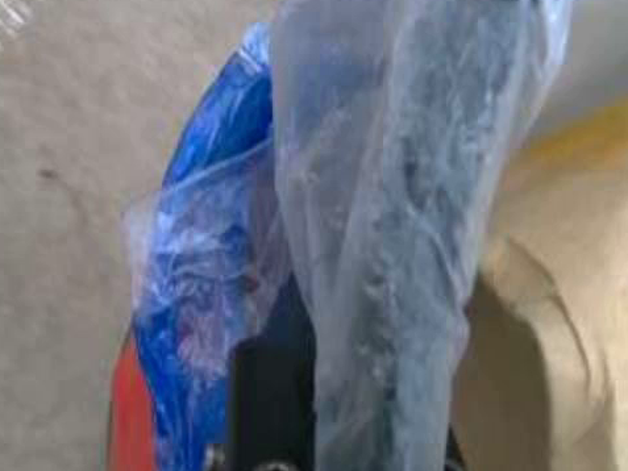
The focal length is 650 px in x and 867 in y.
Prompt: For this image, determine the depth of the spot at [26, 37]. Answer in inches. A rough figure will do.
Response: 17 in.

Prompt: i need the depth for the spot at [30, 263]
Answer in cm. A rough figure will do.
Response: 37 cm.

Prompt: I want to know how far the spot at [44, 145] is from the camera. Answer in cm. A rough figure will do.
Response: 41 cm.

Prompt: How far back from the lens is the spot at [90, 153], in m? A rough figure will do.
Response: 0.43 m.

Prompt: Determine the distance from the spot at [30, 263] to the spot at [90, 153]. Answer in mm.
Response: 80 mm.

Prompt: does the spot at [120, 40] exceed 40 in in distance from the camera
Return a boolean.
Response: False

